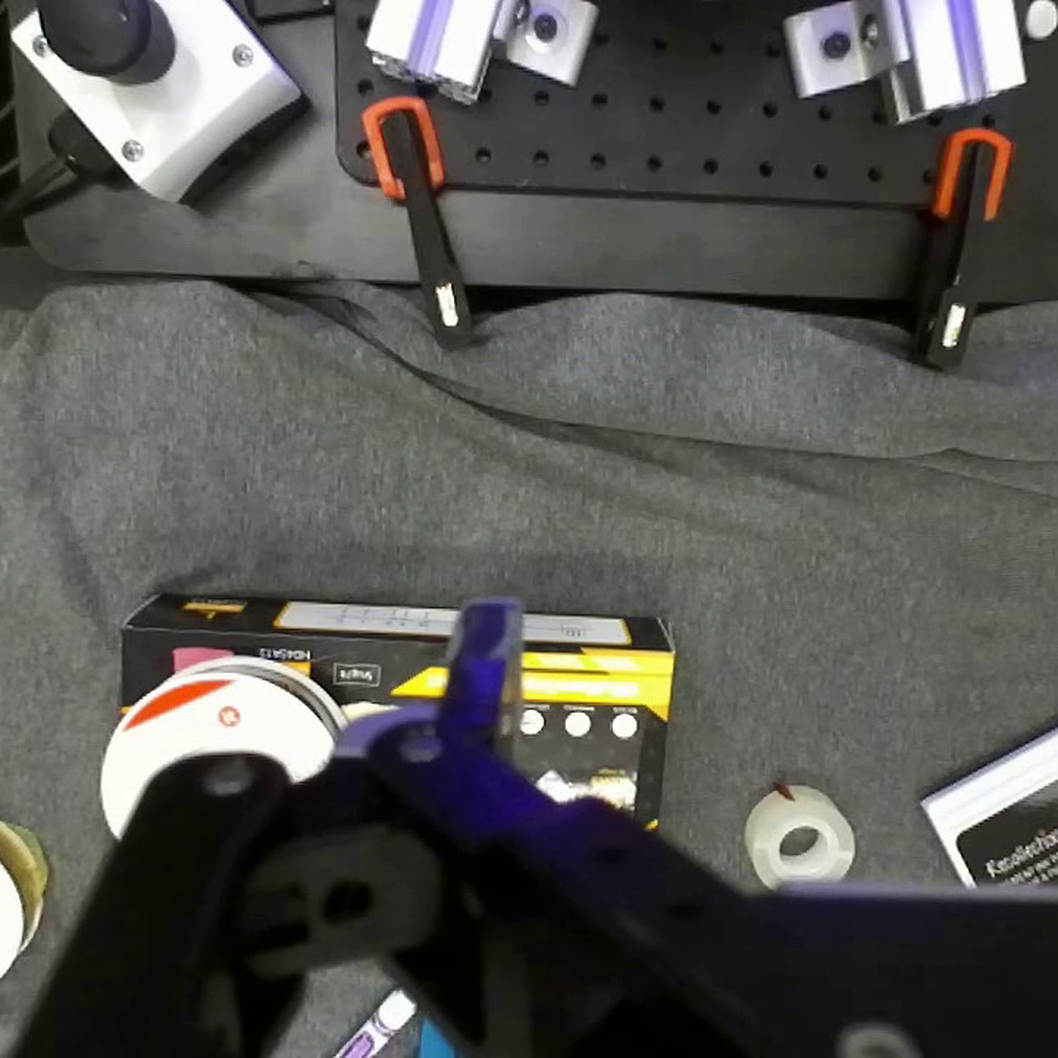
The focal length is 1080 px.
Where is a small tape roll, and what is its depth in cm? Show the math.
Pixel: (778, 817)
Opposite edges: (747, 842), (852, 828)
Size in the image = √((852 - 747)² + (842 - 828)²) = 106 px
Physical size ≈ 5.5 cm
Depth = focal length × physical size / size in the image = 1080 × 5.5 / 106 = 56.0 cm
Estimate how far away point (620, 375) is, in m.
0.489
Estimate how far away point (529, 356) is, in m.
0.484
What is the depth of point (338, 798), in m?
0.116
